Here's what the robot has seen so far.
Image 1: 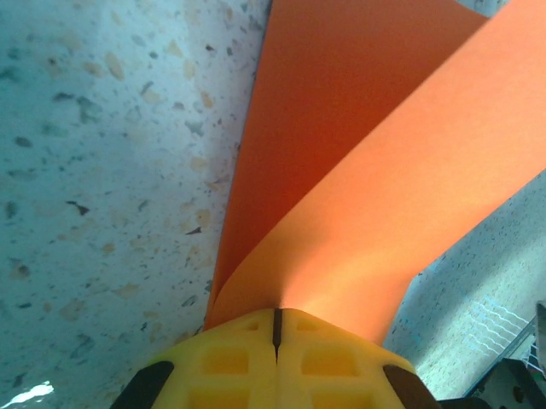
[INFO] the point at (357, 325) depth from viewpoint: 12.5 cm.
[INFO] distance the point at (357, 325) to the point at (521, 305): 36.2 cm.
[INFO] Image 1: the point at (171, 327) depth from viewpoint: 7.2 cm.
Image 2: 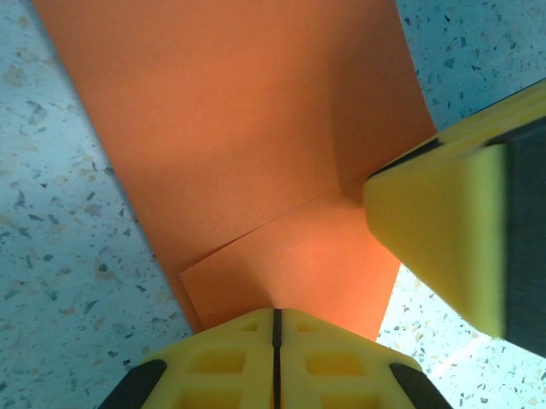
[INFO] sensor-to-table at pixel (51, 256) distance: 7.7 cm.
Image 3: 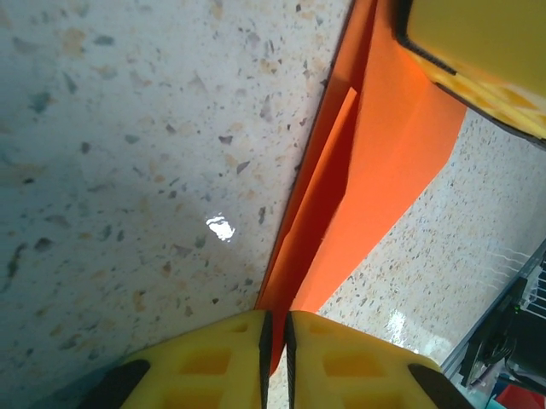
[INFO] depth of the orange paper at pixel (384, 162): 10.9 cm.
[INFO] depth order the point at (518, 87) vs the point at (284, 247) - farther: The point at (284, 247).
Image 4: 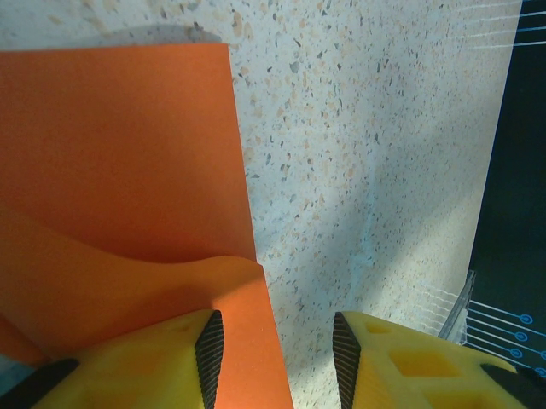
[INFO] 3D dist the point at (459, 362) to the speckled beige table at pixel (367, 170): 11.0 cm.
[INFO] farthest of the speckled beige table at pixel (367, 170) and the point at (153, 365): The speckled beige table at pixel (367, 170).
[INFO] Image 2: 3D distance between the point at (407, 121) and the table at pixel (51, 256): 10.7 cm.
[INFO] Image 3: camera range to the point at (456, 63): 7.5 cm.
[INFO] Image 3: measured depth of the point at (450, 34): 7.3 cm.
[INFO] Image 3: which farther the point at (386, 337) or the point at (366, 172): The point at (386, 337).
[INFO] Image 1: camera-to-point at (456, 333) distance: 23.5 cm.
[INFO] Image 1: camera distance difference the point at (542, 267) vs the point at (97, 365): 29.6 cm.
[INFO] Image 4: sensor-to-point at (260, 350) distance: 11.3 cm.
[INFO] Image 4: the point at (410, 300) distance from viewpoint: 28.0 cm.
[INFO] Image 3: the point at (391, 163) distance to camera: 11.3 cm.
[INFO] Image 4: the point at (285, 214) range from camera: 11.7 cm.
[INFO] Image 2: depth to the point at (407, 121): 10.7 cm.
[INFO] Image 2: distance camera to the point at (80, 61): 7.6 cm.
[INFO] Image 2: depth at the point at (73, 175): 7.7 cm.
